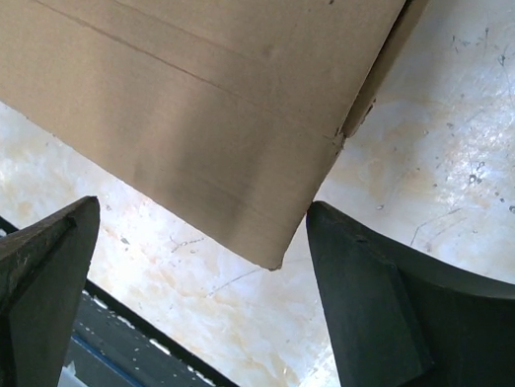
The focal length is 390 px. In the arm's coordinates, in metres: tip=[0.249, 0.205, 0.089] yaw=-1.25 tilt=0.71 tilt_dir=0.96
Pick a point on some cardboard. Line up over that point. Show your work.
Cardboard: at (198, 52)
Spot straight below the gripper: (199, 208)
Offset right in the image ≈ 0.001 m
Offset up in the image ≈ 0.059 m
Image right, in the arm's axes = (cos(yaw), sin(yaw)) = (cos(-1.25), sin(-1.25)) = (0.315, -0.949)
Image up, in the arm's axes = (-sin(yaw), cos(yaw)) = (0.949, 0.315)
Move = offset right × image right + offset up × image up = 0.001 × (0.315, -0.949) + 0.059 × (0.949, 0.315) = (0.056, 0.018) m
Goal = tip + move = (0.249, 0.205) + (0.056, 0.018) = (0.305, 0.223) m
Distance to move = √(0.056² + 0.018²) = 0.059 m
Lined up before the move (within 0.02 m)? 0.059 ≥ 0.02, so no
